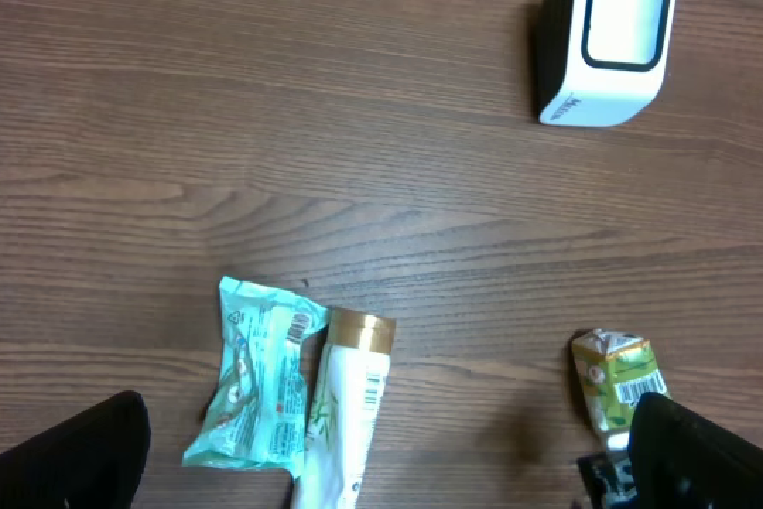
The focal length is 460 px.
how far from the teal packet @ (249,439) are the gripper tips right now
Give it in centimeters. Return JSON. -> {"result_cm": 2.7}
